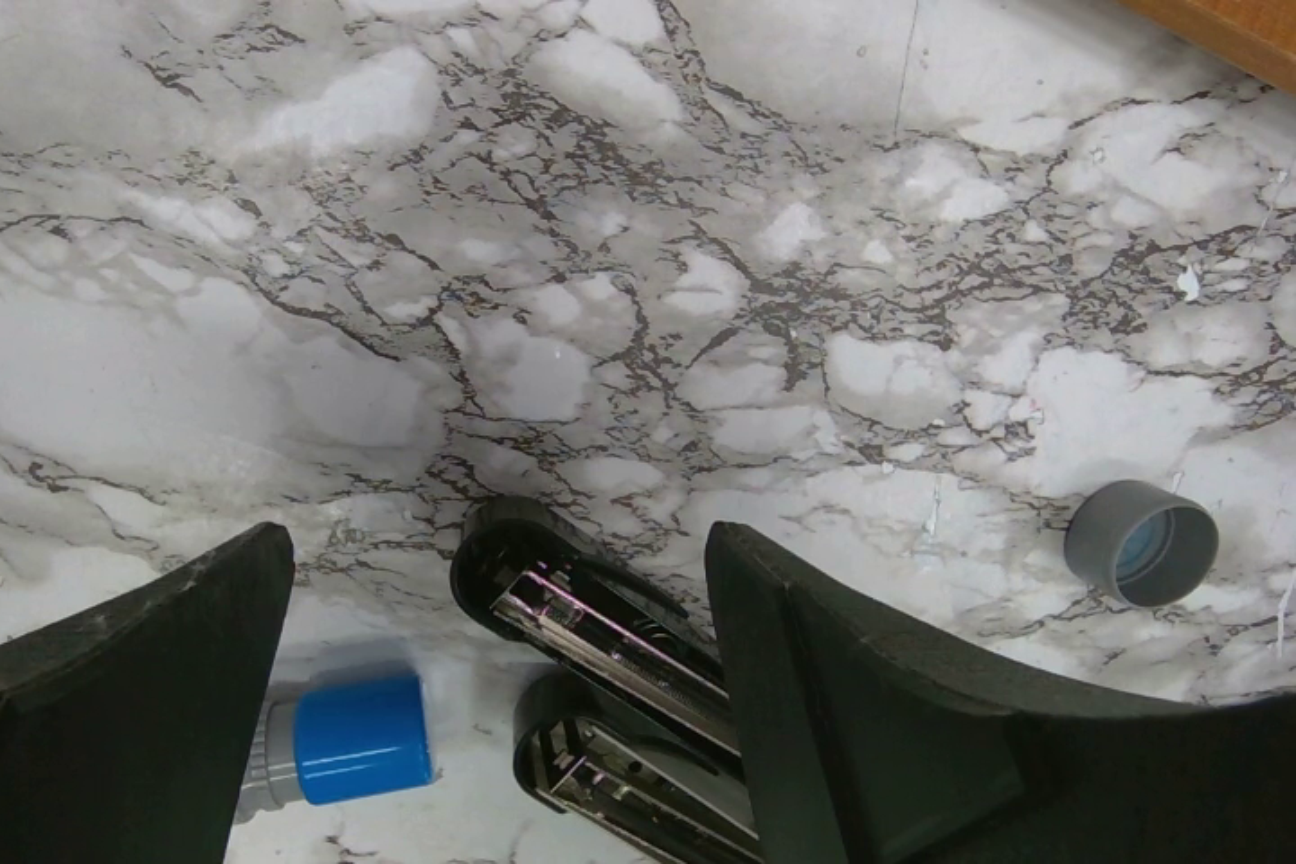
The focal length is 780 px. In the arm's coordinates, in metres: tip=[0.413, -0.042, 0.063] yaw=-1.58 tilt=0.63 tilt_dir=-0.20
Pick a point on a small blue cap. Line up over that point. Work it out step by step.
Small blue cap: pixel (360, 720)
Where the gripper would land: (483, 469)
Gap right in the image ≈ -0.032 m
Gap up in the image ≈ -0.057 m
Image right, in the arm's axes = (cos(yaw), sin(yaw)) = (cos(-1.58), sin(-1.58)) = (-0.009, -1.000)
Image up, in the arm's axes = (-sin(yaw), cos(yaw)) = (1.000, -0.009)
Move = gap right × image right + gap up × image up = -0.032 × (-0.009, -1.000) + (-0.057) × (1.000, -0.009) = (-0.057, 0.033) m
New position = tip + move = (0.413, -0.042) + (-0.057, 0.033) = (0.356, -0.009) m
Length of the move = √((-0.057)² + 0.033²) = 0.066 m
Lined up before moving (within 0.02 m)? 0.066 ≥ 0.02, so no
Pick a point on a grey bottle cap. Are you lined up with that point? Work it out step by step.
Grey bottle cap: pixel (1140, 548)
Where the gripper would land: (483, 469)
Gap right in the image ≈ 0.188 m
Gap up in the image ≈ -0.030 m
Image right, in the arm's axes = (cos(yaw), sin(yaw)) = (cos(-1.58), sin(-1.58)) = (-0.009, -1.000)
Image up, in the arm's axes = (-sin(yaw), cos(yaw)) = (1.000, -0.009)
Move = gap right × image right + gap up × image up = 0.188 × (-0.009, -1.000) + (-0.030) × (1.000, -0.009) = (-0.032, -0.188) m
New position = tip + move = (0.413, -0.042) + (-0.032, -0.188) = (0.381, -0.230) m
Length of the move = √((-0.032)² + (-0.188)²) = 0.191 m
Lined up (within 0.02 m)? 0.191 ≥ 0.02, so no
